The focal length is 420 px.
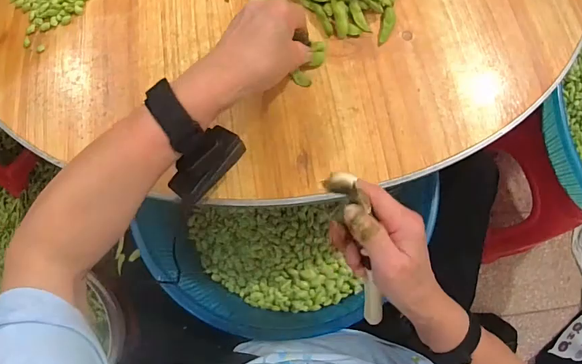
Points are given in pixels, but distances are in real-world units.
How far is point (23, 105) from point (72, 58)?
8.6cm

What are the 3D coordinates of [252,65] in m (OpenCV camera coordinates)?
(-0.030, -0.090, 0.316)

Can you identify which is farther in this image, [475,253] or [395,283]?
[475,253]

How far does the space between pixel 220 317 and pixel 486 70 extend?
16.79 inches

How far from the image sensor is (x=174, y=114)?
1.020ft

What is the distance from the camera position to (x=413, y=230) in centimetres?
32.7

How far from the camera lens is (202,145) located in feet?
1.05

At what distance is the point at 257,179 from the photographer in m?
0.40

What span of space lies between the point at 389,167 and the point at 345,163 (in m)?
0.04

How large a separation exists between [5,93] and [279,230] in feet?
1.36

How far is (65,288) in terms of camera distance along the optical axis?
0.872 feet

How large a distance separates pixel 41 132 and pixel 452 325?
470 mm

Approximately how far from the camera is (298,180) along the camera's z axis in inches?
15.70

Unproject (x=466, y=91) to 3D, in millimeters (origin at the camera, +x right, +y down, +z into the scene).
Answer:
(191, -93, 414)

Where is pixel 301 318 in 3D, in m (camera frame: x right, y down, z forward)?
(0.016, 0.180, 0.530)

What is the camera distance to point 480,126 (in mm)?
407

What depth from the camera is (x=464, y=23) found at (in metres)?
0.43

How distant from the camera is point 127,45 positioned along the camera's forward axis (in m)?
0.43

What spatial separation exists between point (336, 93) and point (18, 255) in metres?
0.33
